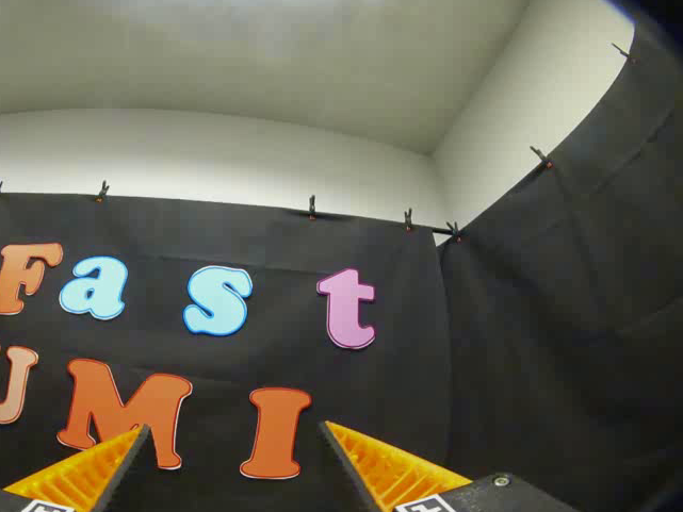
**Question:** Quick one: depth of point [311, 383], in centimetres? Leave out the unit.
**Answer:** 77.4

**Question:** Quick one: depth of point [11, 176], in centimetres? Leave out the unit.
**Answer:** 133.0

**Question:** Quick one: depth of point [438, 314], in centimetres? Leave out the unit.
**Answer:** 99.2

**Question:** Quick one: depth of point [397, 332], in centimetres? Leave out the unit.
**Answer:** 92.1

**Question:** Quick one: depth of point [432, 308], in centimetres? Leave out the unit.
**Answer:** 99.6

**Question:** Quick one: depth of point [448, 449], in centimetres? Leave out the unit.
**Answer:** 80.7

